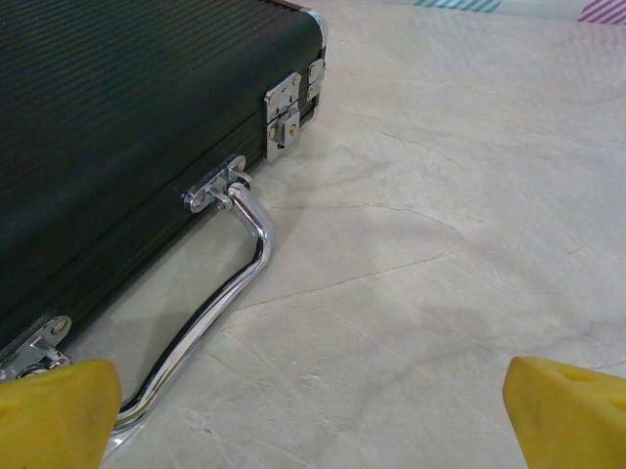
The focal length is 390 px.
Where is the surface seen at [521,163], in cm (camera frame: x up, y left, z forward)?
(4.5, -13.3, 23.6)

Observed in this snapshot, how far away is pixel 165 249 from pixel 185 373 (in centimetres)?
5.1

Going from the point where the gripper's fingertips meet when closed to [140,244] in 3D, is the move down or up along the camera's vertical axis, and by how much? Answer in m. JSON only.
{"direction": "up", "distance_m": 0.032}

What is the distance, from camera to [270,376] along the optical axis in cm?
14.5

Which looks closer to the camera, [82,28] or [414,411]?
[414,411]

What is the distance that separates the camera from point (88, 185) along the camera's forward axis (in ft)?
0.374

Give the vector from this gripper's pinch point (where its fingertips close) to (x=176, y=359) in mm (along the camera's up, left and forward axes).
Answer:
(-9, 48, 45)

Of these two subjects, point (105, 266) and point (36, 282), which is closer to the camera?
point (36, 282)

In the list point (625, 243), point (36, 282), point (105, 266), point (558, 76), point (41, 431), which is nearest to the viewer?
point (41, 431)

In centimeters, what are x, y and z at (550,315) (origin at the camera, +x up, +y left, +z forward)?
(-3.6, -10.9, 17.1)

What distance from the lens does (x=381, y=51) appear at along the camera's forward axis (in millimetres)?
310

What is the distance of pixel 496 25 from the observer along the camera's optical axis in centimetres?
36.0

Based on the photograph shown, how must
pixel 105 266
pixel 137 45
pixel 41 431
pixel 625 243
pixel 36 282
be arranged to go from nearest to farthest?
pixel 41 431, pixel 36 282, pixel 105 266, pixel 137 45, pixel 625 243

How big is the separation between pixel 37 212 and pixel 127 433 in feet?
0.259

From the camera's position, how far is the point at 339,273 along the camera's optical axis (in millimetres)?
176

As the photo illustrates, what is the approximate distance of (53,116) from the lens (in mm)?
124

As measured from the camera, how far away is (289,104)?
7.32 inches

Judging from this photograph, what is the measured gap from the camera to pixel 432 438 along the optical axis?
0.136 meters

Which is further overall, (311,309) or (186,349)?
(311,309)

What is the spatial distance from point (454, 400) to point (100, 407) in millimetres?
121

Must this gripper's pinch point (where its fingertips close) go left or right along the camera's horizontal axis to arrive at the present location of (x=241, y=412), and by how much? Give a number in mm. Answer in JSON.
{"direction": "left", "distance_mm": 24}

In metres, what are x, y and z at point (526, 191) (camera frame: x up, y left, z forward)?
(0.026, -0.127, 0.221)

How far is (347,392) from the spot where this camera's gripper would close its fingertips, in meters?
0.058

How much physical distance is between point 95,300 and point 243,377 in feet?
0.196

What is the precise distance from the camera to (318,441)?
0.133 metres

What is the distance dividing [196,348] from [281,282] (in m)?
0.045
